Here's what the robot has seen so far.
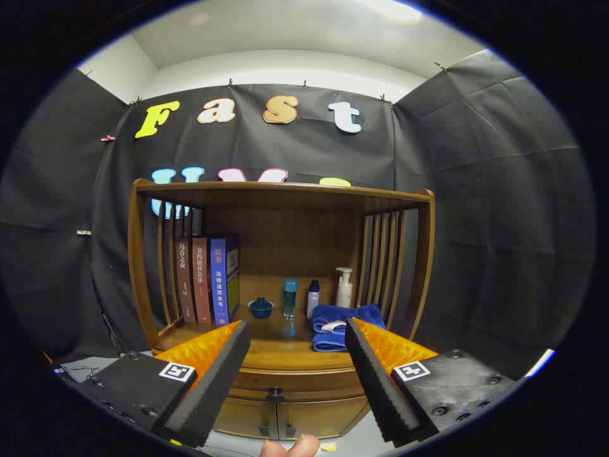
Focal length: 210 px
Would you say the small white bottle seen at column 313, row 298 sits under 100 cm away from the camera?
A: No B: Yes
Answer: B: Yes
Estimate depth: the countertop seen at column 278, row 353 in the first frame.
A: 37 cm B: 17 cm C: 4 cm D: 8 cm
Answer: A: 37 cm
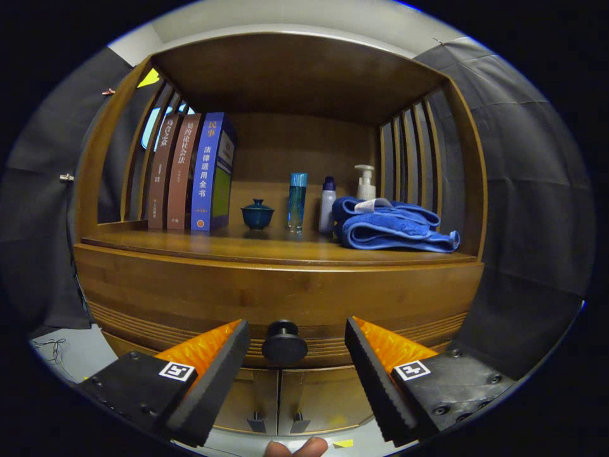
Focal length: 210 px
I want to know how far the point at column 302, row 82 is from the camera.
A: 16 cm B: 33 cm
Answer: B: 33 cm
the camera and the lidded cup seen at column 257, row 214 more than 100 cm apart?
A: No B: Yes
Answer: A: No
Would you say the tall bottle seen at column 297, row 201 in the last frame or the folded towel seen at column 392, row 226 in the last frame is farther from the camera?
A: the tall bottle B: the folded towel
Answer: A: the tall bottle
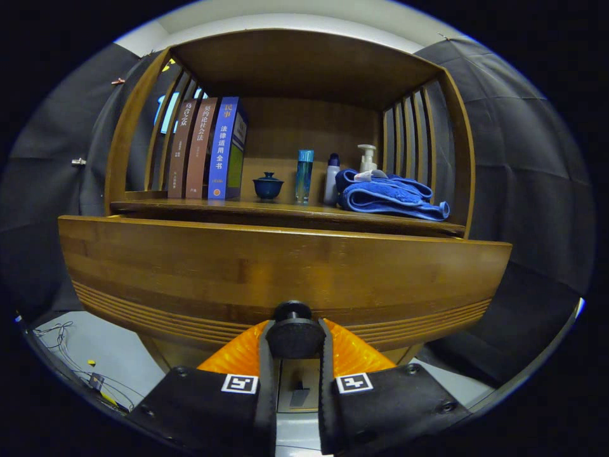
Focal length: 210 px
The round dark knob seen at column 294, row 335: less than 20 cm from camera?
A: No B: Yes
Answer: B: Yes
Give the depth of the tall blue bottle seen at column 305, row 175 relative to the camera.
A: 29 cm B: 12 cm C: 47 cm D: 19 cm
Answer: C: 47 cm
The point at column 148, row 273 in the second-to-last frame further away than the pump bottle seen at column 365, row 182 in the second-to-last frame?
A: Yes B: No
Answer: B: No
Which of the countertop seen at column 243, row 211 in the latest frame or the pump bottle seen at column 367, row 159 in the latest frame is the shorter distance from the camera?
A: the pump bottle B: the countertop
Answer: B: the countertop
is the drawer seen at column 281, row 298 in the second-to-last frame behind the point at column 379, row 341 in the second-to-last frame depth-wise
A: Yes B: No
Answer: A: Yes
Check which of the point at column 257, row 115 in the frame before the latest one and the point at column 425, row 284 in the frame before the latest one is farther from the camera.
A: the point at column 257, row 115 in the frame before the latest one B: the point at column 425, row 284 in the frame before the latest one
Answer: A: the point at column 257, row 115 in the frame before the latest one
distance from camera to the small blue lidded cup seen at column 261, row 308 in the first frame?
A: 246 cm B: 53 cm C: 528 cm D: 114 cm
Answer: B: 53 cm
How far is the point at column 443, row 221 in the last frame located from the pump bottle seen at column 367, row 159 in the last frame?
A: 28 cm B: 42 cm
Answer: A: 28 cm
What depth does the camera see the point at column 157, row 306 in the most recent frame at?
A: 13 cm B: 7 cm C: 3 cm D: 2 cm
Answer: A: 13 cm
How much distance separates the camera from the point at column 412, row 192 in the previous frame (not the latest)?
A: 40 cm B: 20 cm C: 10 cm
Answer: A: 40 cm
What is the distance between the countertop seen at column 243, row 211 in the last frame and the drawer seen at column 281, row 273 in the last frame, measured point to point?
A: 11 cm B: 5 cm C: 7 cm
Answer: A: 11 cm
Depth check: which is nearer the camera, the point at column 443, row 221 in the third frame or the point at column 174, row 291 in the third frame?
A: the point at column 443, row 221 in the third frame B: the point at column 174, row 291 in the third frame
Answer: B: the point at column 174, row 291 in the third frame
